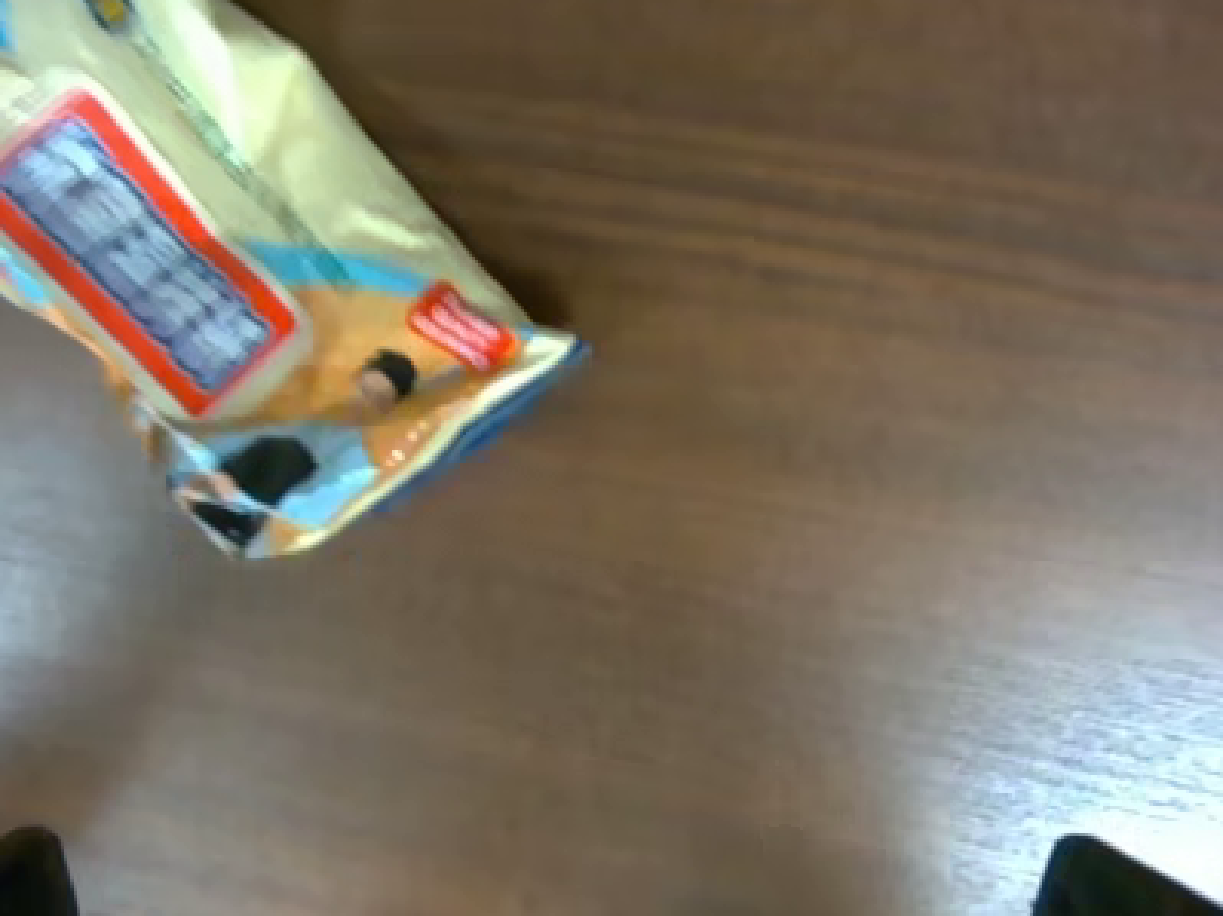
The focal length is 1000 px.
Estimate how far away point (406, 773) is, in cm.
35.8
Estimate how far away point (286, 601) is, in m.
0.35
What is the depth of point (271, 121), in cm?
28.5
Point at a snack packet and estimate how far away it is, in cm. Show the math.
Location: (105, 139)
Endpoints: (66, 331), (306, 61)
Size in the image = sqrt((306 - 66)^2 + (331 - 61)^2) = 361 px
Actual size: about 10.2 cm
Depth = focal length * actual size / size in the image = 1000 * 10.2 / 361 = 28.3 cm
